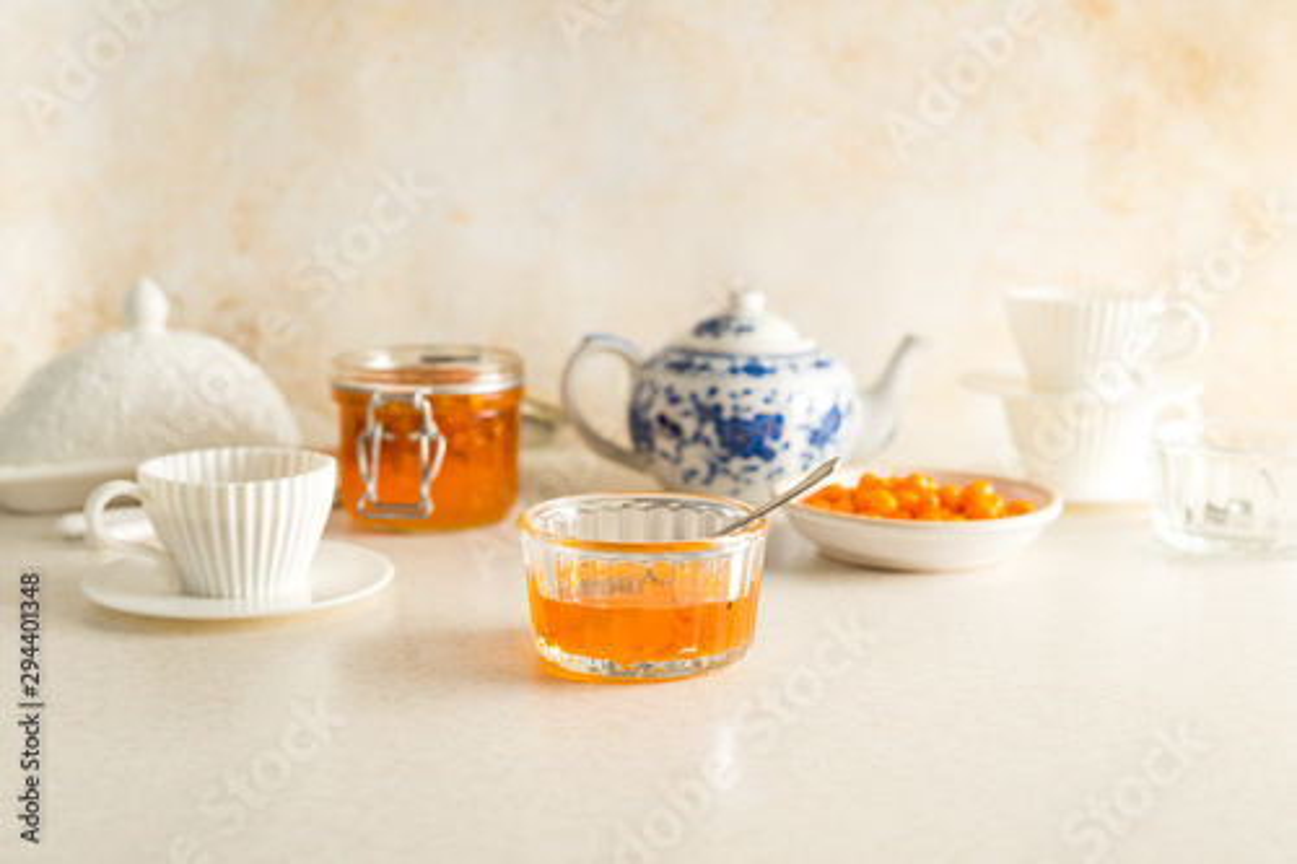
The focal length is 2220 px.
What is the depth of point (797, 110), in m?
1.426
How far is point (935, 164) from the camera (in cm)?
143.4
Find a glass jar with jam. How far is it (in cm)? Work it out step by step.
Position in the image: (429, 434)
Opposite edges: (385, 528), (470, 346)
Span in the image = √((470 − 385)² + (528 − 346)²) = 201 px
Physical span ≈ 10.8 cm
Distance = focal length × physical span / span in the image = 2220 × 10.8 / 201 = 119.3 cm
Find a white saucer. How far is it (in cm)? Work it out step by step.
Position in the image: (169, 603)
Opposite edges: (86, 595), (390, 577)
Span in the image = √((390 − 86)² + (595 − 577)²) = 305 px
Physical span ≈ 14.6 cm
Distance = focal length × physical span / span in the image = 2220 × 14.6 / 305 = 106.3 cm
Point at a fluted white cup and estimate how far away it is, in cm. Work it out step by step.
Position in the image: (229, 517)
Opposite edges: (86, 515), (325, 520)
Span in the image = √((325 − 86)² + (520 − 515)²) = 239 px
Physical span ≈ 11.2 cm
Distance = focal length × physical span / span in the image = 2220 × 11.2 / 239 = 104.0 cm
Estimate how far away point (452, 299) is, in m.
1.447
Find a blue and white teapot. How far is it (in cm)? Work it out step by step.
Position in the image: (743, 403)
Opposite edges: (566, 406), (898, 400)
Span in the image = √((898 − 566)² + (406 − 400)²) = 332 px
Physical span ≈ 18.3 cm
Distance = focal length × physical span / span in the image = 2220 × 18.3 / 332 = 122.4 cm
